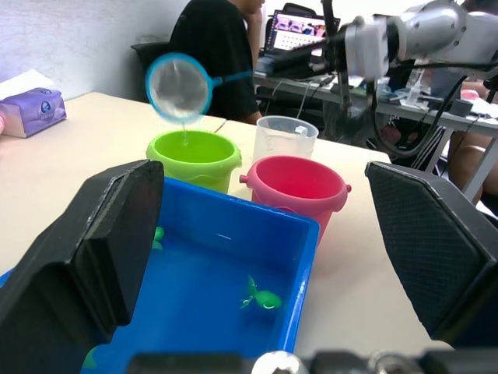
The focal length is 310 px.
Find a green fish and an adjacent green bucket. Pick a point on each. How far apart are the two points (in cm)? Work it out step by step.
Green fish: pixel (267, 299), depth: about 26.5 cm
Adjacent green bucket: pixel (205, 165), depth: about 33.6 cm
Difference in the image plane: about 13.7 cm
Depth difference = 33.6 - 26.5 = 7.1 cm
Distance = sqrt(difference in the image plane^2 + depth difference^2) = sqrt(13.7^2 + 7.1^2) = 15.4 cm
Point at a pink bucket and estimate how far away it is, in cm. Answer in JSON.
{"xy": [289, 183], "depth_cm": 38.9}
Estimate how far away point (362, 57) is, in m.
0.308
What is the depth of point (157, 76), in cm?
33.4
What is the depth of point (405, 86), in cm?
125.0
